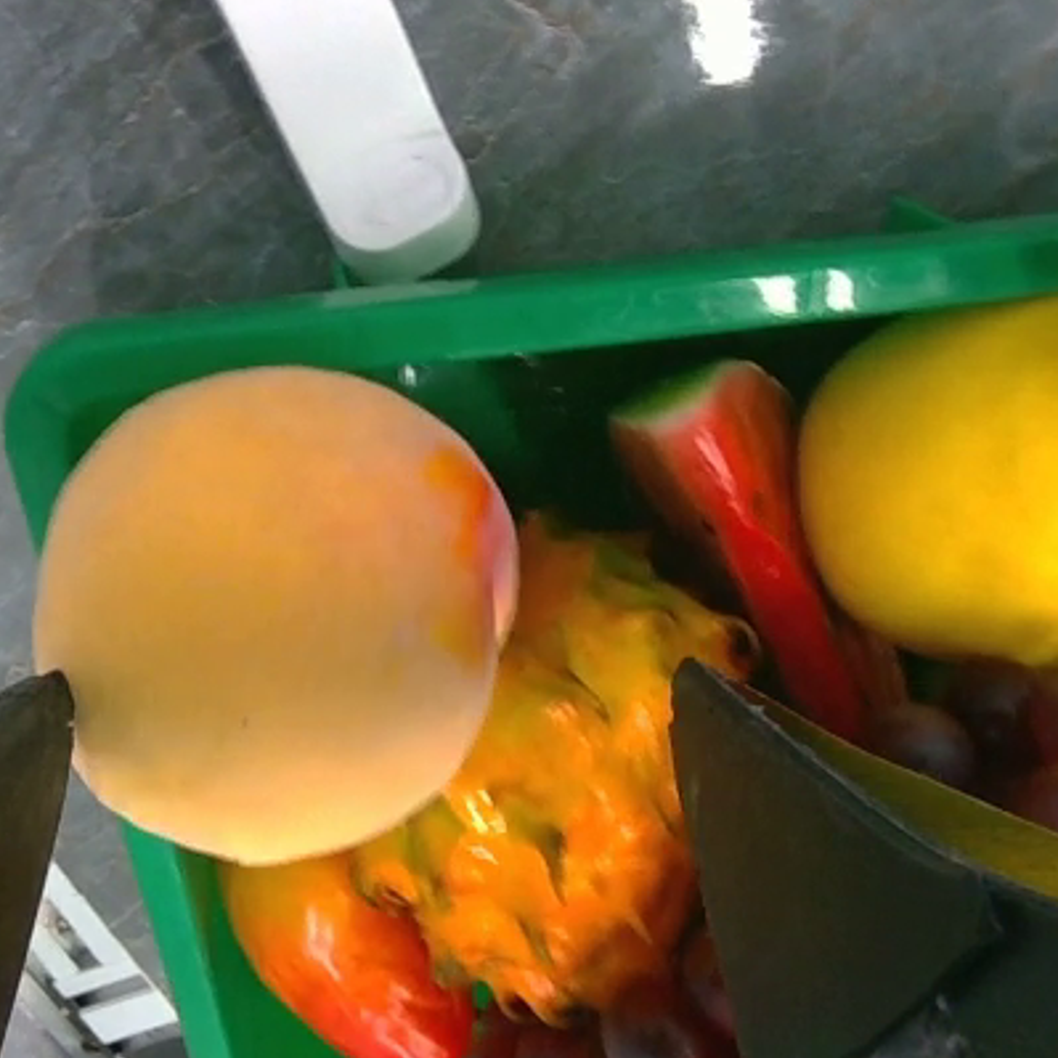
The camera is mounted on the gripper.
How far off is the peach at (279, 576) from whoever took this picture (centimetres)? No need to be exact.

around 14 centimetres

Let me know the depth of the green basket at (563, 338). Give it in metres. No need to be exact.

around 0.18 metres

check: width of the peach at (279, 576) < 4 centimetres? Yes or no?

no

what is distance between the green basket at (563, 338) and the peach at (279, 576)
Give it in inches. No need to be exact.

around 3 inches

